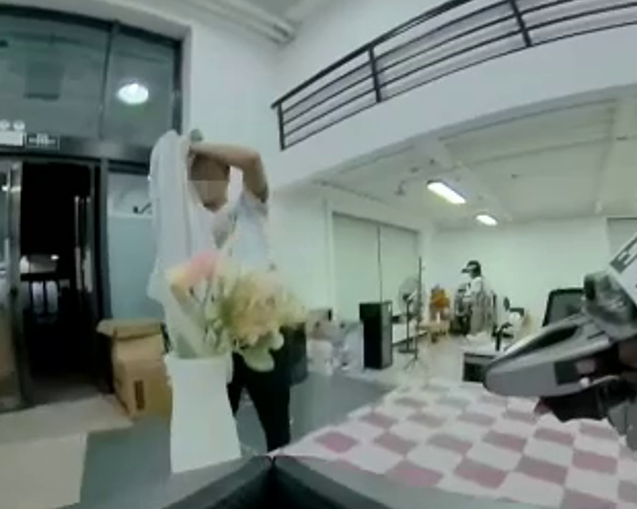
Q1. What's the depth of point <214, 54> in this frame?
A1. In camera coordinates, point <214, 54> has a depth of 138.7 inches.

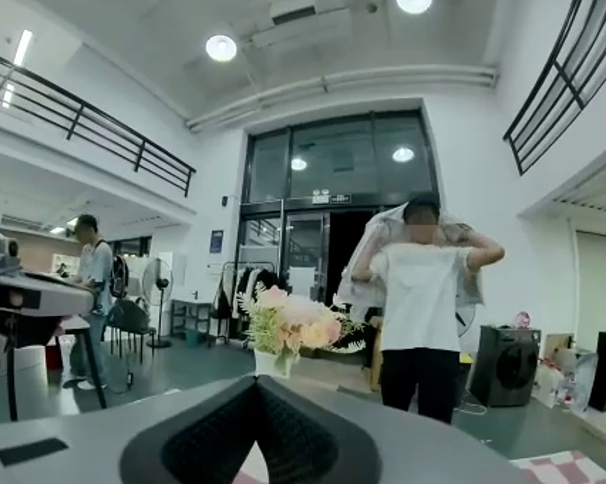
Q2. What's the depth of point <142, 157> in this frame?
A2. In camera coordinates, point <142, 157> has a depth of 115.2 inches.

